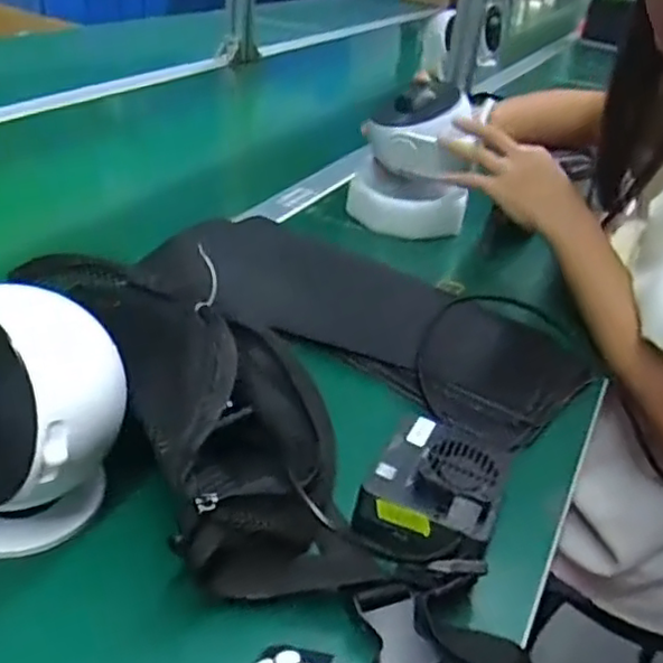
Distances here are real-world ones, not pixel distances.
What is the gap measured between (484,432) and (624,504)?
0.750 ft

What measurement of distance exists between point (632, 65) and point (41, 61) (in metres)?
1.06

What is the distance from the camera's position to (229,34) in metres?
1.31

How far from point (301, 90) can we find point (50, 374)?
7.239 ft

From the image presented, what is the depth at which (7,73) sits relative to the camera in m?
1.26

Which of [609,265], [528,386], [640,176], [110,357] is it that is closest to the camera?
[110,357]

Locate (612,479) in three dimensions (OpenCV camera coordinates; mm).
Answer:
(249, 132, 626)

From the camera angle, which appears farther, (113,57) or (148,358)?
(113,57)

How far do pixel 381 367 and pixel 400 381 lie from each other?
0.80 inches

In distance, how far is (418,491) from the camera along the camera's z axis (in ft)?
1.23

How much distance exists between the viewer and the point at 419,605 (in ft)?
1.10

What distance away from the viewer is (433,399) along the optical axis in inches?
19.38

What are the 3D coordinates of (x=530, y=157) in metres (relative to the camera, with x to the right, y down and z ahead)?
(0.173, -0.151, 0.613)

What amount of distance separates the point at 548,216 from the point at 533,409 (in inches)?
7.41

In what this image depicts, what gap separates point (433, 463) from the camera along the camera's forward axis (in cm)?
38.0

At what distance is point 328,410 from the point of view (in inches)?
18.28

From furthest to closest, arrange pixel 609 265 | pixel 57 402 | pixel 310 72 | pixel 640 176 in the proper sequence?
pixel 310 72, pixel 640 176, pixel 609 265, pixel 57 402

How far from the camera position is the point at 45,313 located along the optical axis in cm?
33.8

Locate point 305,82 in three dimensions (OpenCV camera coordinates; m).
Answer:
(-0.088, -0.833, 2.355)

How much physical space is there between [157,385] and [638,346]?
35.7 centimetres

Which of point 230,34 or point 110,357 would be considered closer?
point 110,357

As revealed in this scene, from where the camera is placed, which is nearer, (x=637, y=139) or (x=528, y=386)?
(x=528, y=386)

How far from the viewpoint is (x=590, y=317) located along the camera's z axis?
57.1 centimetres
